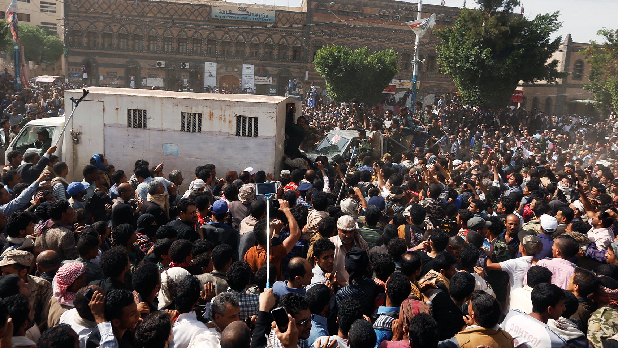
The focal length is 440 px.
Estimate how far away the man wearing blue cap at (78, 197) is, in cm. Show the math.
Edges: (76, 181), (76, 210)
Physical size: about 37.5 cm
Size in pixels = 210 - 181 = 29 px
Distance from the camera = focal length * physical size / size in pixels = 440 * 37.5 / 29 = 569.0 cm
